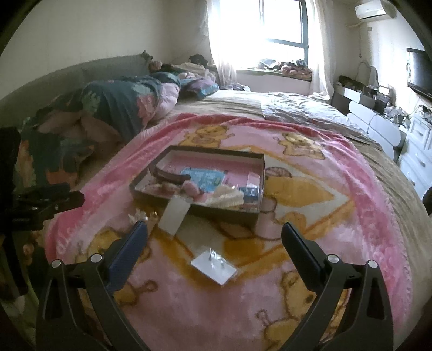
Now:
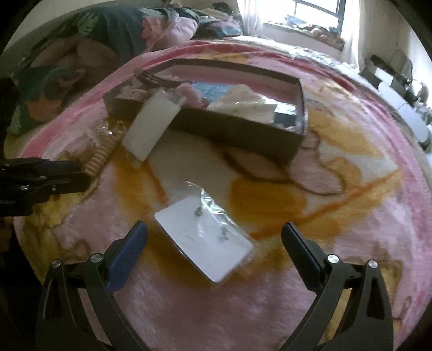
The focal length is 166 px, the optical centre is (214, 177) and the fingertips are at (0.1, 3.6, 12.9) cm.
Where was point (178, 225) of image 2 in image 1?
[202, 265]
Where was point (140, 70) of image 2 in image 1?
[149, 160]
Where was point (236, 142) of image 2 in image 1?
[223, 219]
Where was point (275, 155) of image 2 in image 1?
[245, 223]
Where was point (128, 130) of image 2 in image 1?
[160, 218]
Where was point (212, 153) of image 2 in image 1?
[211, 227]
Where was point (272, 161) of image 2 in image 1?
[244, 226]
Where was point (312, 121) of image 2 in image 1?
[272, 189]
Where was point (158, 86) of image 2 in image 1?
[167, 180]
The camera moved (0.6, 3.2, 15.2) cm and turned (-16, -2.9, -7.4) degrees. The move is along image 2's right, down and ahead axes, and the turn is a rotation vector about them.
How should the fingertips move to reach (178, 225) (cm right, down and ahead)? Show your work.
Same point in image 1: (202, 265)
Lens distortion: large, but it mostly cancels out here
With the camera's turn undone = (202, 265) rotated by (16, 2.9, 7.4) degrees = (204, 211)
Shift in x = 204 - 178 = 26 px
Pixels from centre = 204 - 214 = -10 px
Depth = (focal length * move right - pixels from centre * move ahead) / shift = (166 * 0.6 - (-10) * 15.2) / 26 = (99.6 - (-152)) / 26 = 251.6 / 26 = 9.7 cm
Right of the camera = (x - centre x) * depth / focal length = (178 - 214) * 9.7 / 166 = -2.1 cm
Down from the camera = (y - centre y) * depth / focal length = (225 - 177) * 9.7 / 166 = 2.8 cm
Offset = (right, down, depth) - fingertips = (-2.1, 2.8, 9.7) - (0.1, 3.6, 12.9) = (-2.2, -0.8, -3.2) cm
Between the fingers? maybe
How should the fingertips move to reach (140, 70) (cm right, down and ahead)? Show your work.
Same point in image 1: (149, 160)
Lens distortion: too large to triangulate
Depth ≈ 21.7 cm
Right of the camera ≈ -12.4 cm
Down from the camera ≈ -18.1 cm
Offset = (right, down, depth) - fingertips = (-12.4, -18.1, 21.7) - (0.1, 3.6, 12.9) = (-12.5, -21.7, 8.8) cm
Between the fingers? no
